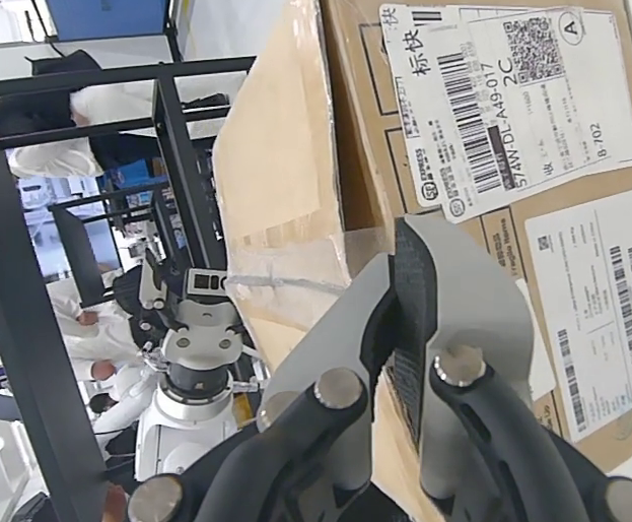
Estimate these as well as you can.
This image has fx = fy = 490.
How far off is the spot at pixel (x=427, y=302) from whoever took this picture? 9.7 cm
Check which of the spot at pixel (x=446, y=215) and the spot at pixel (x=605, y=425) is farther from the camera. the spot at pixel (x=605, y=425)
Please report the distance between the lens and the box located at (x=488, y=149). 18.4 cm
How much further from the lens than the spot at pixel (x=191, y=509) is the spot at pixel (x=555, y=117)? 11.9 cm
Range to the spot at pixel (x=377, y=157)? 17.0 cm
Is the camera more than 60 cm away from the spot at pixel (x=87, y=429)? yes
